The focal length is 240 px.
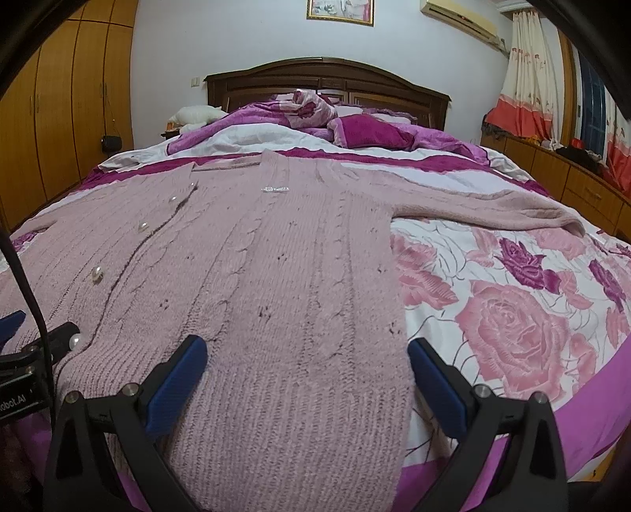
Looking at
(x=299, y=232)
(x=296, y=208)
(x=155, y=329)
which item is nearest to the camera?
(x=155, y=329)

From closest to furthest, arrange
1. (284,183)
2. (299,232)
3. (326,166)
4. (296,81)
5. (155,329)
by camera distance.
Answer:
1. (155,329)
2. (299,232)
3. (284,183)
4. (326,166)
5. (296,81)

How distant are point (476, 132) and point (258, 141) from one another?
2.21m

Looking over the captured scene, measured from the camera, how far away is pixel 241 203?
0.24 meters

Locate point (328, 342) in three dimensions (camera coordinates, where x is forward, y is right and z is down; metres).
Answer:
(0.109, 0.011, 0.034)

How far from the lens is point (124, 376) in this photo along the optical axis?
0.08m

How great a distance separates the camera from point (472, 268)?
0.17m

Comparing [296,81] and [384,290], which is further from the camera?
[296,81]

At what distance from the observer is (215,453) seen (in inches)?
2.57

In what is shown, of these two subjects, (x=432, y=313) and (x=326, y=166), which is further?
(x=326, y=166)

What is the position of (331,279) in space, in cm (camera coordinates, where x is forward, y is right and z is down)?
(14.4, 1.6, 0.6)

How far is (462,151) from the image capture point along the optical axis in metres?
0.59

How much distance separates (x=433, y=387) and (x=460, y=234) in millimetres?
194

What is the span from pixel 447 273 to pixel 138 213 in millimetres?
309

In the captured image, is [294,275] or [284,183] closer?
[294,275]

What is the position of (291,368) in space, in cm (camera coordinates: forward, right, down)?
(9.8, -0.6, 4.2)

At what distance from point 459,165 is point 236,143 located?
1.946 feet

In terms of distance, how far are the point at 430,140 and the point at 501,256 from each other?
62.8cm

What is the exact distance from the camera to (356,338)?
0.363 ft

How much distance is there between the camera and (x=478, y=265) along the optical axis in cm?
16.9

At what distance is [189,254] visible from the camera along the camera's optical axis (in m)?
0.16

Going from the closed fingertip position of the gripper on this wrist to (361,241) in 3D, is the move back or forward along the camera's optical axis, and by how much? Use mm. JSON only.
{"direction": "forward", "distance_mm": 52}

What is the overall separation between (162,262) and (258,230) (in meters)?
0.08

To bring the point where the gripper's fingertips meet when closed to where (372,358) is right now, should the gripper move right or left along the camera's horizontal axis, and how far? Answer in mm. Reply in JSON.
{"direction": "right", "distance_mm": 30}

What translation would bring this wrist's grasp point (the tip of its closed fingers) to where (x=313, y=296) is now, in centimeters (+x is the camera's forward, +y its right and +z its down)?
(0.4, 0.4, -2.2)

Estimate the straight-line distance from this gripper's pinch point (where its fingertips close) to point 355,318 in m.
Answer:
0.03

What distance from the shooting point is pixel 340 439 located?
73mm
